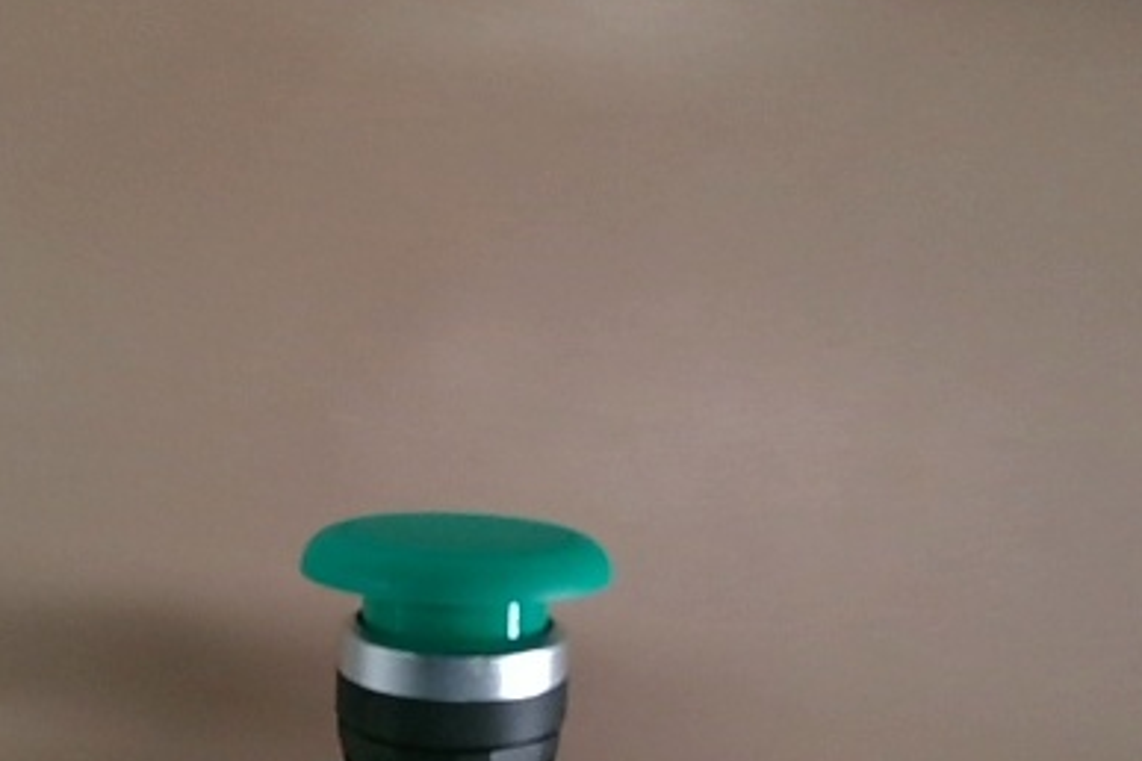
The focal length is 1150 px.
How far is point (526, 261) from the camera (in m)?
0.435
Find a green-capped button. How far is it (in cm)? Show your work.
Location: (444, 582)
Edge pixels: (326, 584), (606, 584)
Span in pixels = 606 - 326 = 280 px
Physical span ≈ 3.8 cm
Depth = focal length · physical span / span in pixels = 1150 · 3.8 / 280 = 15.6 cm
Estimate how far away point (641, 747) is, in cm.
43.3
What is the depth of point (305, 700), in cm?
43.6
